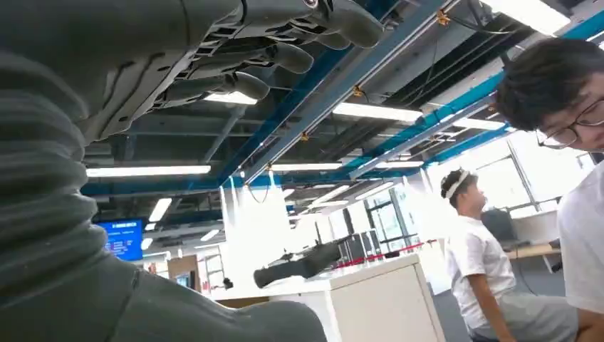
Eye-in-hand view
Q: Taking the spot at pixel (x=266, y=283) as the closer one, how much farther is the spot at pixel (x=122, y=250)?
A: 4.03 m
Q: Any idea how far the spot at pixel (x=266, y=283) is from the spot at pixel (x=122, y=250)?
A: 4.99 m
